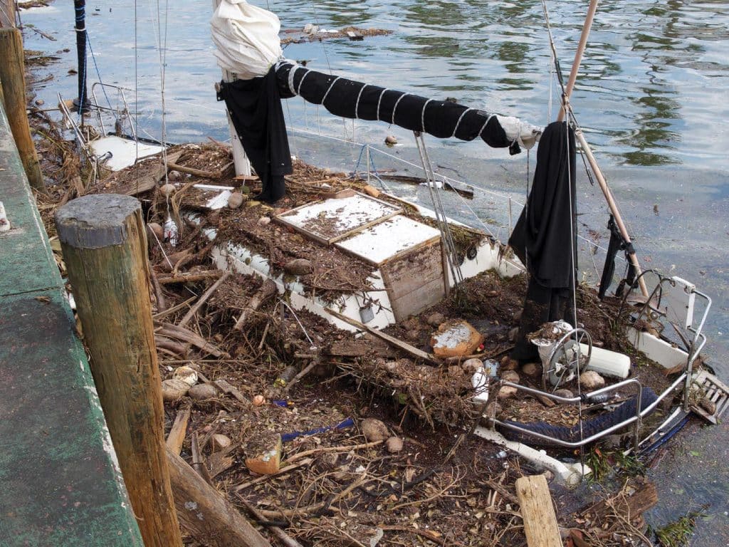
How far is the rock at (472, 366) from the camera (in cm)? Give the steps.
Endpoints: (461, 366), (483, 366)
Actual span: about 22.0 cm
Span in the image = 483 - 461 = 22 px
Focal length: about 650 px
Distance from the camera = focal length * actual span / span in the image = 650 * 22.0 / 22 = 650.0 cm
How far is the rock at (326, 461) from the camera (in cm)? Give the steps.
Endpoints: (316, 462), (338, 461)
Actual span: about 18.9 cm
Span in the image = sqrt((338 - 316)^2 + (462 - 461)^2) = 22 px
Distance from the camera = focal length * actual span / span in the image = 650 * 18.9 / 22 = 558.4 cm
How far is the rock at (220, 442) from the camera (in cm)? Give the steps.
Endpoints: (210, 441), (231, 441)
Actual span: about 17.9 cm
Span in the image = 231 - 210 = 21 px
Distance from the camera = focal length * actual span / span in the image = 650 * 17.9 / 21 = 554.0 cm
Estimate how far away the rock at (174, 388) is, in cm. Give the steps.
Endpoints: (161, 387), (190, 387)
Actual span: about 27.3 cm
Span in the image = 190 - 161 = 29 px
Distance from the camera = focal length * actual span / span in the image = 650 * 27.3 / 29 = 611.9 cm
